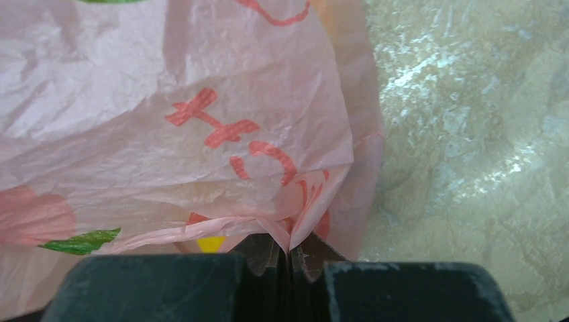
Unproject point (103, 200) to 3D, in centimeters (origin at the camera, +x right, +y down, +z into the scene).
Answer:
(-12.4, 2.4, 19.2)

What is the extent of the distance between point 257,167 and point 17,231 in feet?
0.563

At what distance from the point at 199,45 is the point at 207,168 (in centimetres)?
7.6

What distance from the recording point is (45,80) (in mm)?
186

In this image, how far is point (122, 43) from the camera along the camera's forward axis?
181mm

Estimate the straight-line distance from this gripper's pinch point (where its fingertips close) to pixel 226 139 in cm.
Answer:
6.3

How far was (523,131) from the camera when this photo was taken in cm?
15.0

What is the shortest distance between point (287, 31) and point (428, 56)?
0.265ft

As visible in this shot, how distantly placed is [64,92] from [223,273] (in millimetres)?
215

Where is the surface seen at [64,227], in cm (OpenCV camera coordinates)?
(-15.5, 4.3, 19.8)

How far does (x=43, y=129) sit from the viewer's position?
7.20 inches

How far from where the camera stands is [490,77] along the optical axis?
0.498ft

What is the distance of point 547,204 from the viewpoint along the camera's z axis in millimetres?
150

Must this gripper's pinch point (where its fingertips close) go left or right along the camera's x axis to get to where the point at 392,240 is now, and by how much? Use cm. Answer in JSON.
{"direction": "right", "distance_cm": 6.4}

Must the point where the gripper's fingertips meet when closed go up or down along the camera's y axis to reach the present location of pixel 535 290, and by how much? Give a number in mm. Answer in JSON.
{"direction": "down", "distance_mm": 42}

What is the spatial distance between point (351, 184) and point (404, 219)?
3.7 centimetres

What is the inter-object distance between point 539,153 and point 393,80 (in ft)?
0.274

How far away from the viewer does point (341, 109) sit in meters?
0.165

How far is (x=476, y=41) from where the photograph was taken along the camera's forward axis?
152mm

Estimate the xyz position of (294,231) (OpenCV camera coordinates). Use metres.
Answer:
(0.002, 0.024, 0.104)

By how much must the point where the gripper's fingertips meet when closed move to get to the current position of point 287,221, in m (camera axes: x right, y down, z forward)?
(0.001, -0.003, -0.030)

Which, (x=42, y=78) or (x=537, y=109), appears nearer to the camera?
(x=537, y=109)

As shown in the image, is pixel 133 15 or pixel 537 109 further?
pixel 133 15

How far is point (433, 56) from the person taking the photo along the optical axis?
15.9 cm
